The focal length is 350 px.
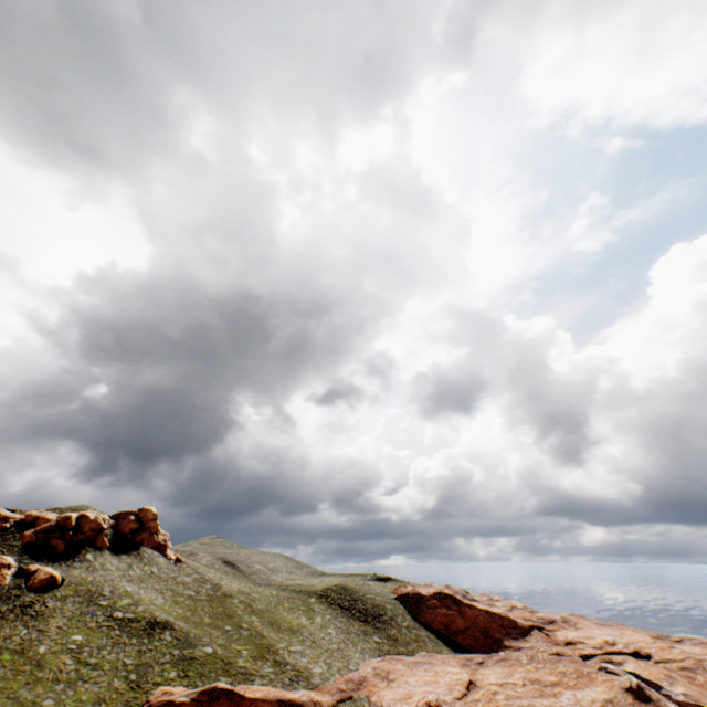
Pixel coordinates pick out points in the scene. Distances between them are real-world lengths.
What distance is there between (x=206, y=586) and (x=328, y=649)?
2391cm

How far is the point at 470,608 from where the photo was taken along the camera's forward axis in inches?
2667

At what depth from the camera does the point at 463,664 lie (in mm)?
51188

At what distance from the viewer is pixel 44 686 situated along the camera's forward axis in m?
32.9

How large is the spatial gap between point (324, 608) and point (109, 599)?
34482mm

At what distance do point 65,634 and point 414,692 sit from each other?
134ft

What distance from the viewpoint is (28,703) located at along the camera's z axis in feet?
100

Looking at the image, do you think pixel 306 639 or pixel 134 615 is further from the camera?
pixel 306 639

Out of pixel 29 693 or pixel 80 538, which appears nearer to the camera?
pixel 29 693

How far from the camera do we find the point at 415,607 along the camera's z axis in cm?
6981

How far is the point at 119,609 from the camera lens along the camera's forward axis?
153 ft

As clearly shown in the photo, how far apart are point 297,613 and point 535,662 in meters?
36.8

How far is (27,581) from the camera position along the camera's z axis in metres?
45.7

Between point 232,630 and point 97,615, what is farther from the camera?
point 232,630

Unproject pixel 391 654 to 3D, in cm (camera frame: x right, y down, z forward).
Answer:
(578, 4569, 5366)

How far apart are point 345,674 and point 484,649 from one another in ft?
103

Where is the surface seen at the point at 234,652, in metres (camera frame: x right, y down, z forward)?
(-15.08, 37.93, 44.88)

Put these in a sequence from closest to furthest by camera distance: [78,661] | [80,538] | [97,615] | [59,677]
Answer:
1. [59,677]
2. [78,661]
3. [97,615]
4. [80,538]

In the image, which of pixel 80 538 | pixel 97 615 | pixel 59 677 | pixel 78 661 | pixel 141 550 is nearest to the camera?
pixel 59 677

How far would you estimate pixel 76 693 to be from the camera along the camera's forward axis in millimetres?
33375

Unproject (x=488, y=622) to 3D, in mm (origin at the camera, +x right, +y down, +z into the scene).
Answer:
(25601, 50888, 66875)

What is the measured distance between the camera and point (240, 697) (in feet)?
115

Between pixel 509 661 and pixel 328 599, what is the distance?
3158 cm
